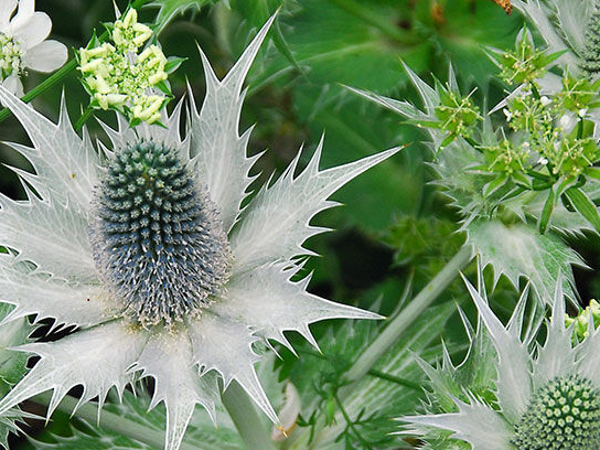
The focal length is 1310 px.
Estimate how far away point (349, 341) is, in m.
0.34
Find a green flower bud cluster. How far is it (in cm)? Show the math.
Location: (126, 71)
Edge pixels: (113, 27), (146, 121)
Span in the image = √((146 − 113)² + (121 − 27)²) = 100 px
Real span ≈ 1.9 cm
Depth = focal length × real span ÷ span in the image = 1310 × 1.9 ÷ 100 = 24.9 cm
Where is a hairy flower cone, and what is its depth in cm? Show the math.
Location: (158, 236)
Edge pixels: (136, 143), (178, 320)
Span in the image = √((178 − 136)² + (320 − 143)²) = 182 px
Real span ≈ 3.6 cm
Depth = focal length × real span ÷ span in the image = 1310 × 3.6 ÷ 182 = 25.9 cm
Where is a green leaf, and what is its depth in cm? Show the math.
Location: (524, 255)
Edge pixels: (467, 231), (572, 276)
Span in the image = √((572 − 467)² + (276 − 231)²) = 114 px
Real span ≈ 2.5 cm
Depth = focal length × real span ÷ span in the image = 1310 × 2.5 ÷ 114 = 28.7 cm
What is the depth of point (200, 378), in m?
0.26
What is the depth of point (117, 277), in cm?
26.5
